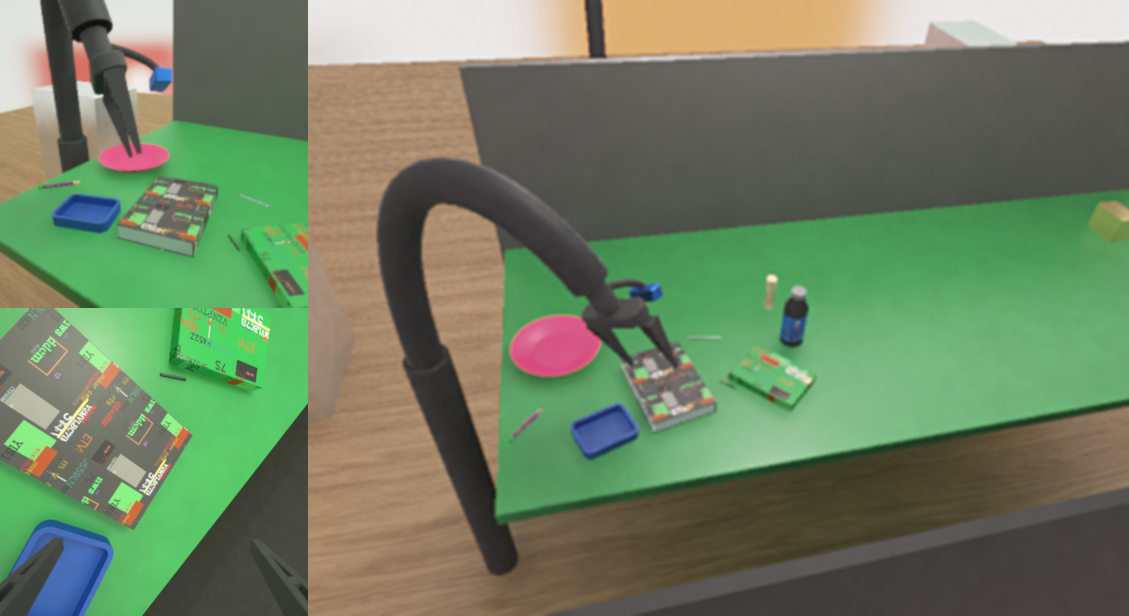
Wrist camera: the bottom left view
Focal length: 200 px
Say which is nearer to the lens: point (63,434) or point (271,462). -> point (63,434)
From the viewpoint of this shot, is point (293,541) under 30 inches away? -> yes
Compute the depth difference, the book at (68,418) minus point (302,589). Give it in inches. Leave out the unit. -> 4.2
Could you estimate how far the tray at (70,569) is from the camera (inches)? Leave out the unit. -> 8.5
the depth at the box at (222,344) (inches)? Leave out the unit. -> 9.9
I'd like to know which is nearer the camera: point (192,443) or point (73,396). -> point (73,396)
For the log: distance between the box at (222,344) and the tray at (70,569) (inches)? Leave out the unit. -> 12.6
